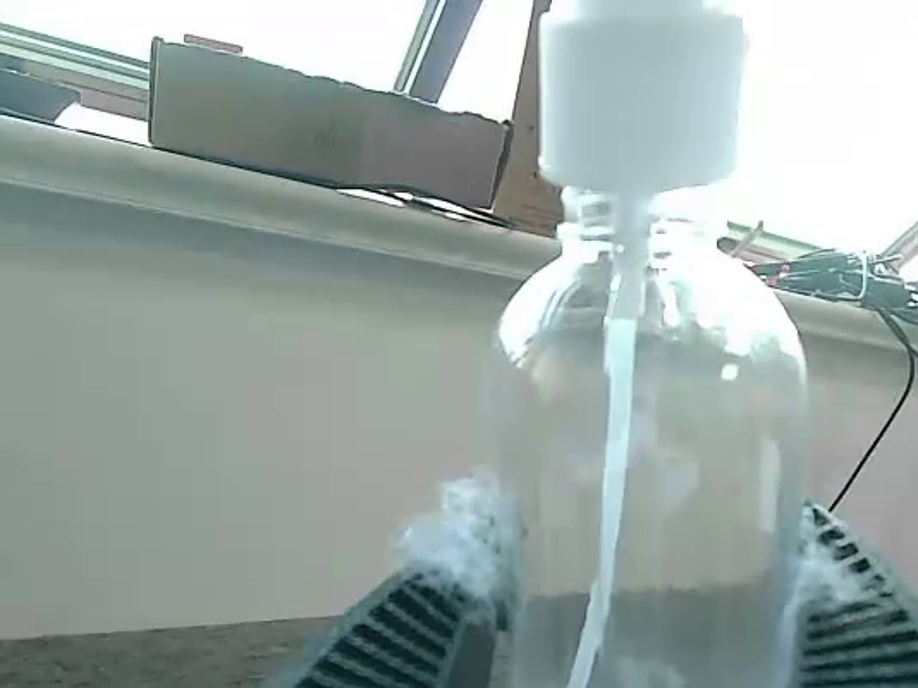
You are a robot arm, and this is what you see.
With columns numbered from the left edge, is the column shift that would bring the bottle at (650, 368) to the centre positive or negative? negative
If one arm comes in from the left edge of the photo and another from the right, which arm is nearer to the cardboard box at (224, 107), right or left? left
